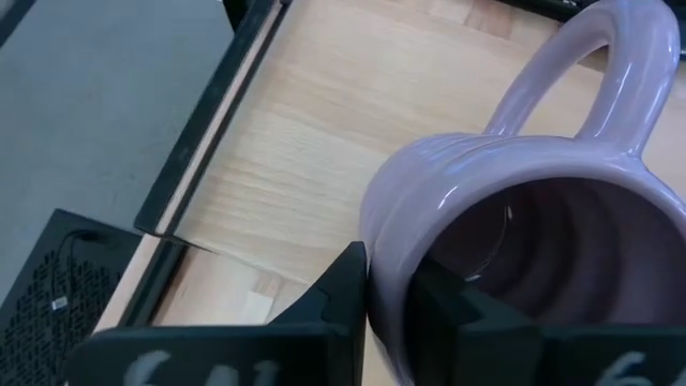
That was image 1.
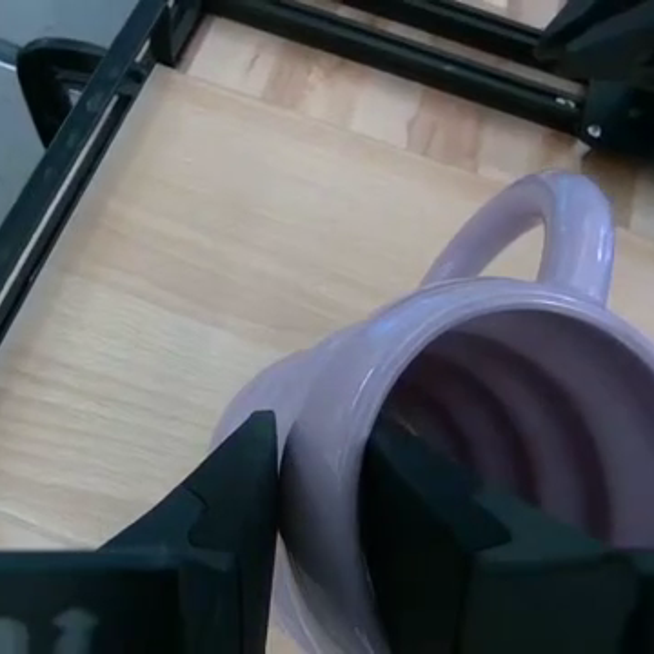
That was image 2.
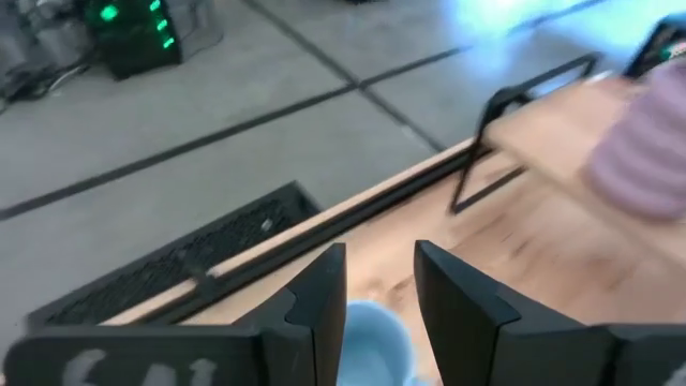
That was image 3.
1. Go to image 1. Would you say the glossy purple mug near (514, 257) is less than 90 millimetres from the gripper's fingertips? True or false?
True.
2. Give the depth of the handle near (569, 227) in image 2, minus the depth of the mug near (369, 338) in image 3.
-201 millimetres.
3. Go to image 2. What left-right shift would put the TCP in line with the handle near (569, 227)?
53 millimetres right.
